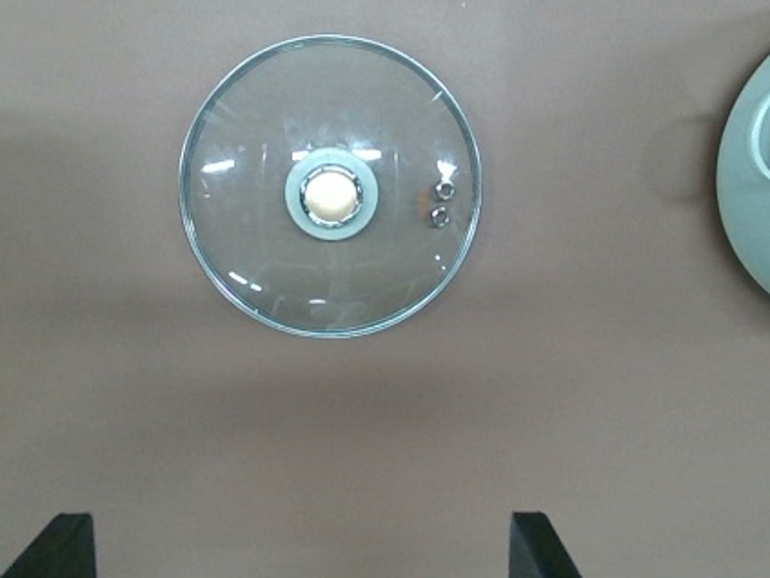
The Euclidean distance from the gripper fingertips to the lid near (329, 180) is 36.2 cm.
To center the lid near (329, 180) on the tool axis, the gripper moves 0.4 cm left and 9.0 cm up.
